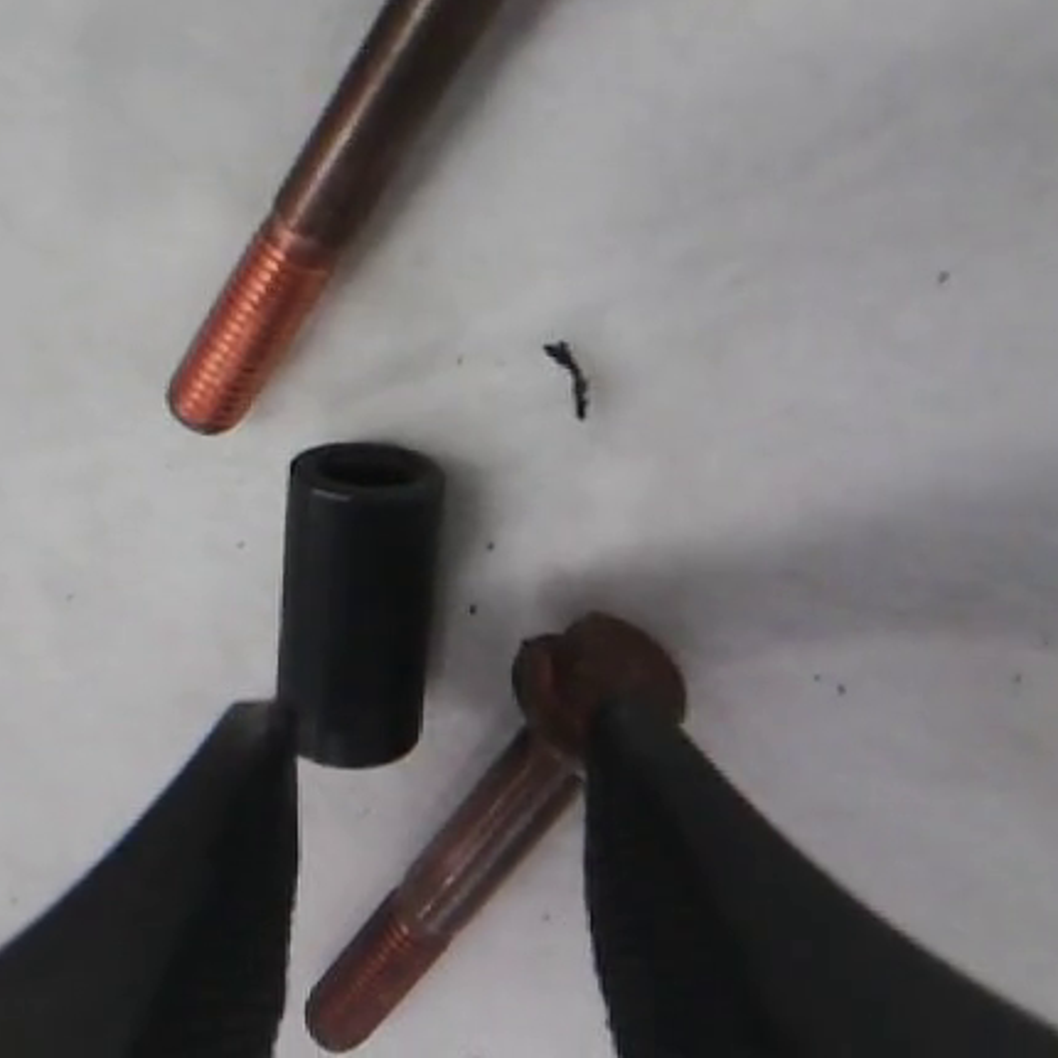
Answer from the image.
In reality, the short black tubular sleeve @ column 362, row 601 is 18mm wide.
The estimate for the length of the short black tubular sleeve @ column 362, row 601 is 38mm.
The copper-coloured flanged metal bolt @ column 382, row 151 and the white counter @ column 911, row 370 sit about 60mm from each other.
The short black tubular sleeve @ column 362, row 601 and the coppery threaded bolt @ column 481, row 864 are 39mm apart.
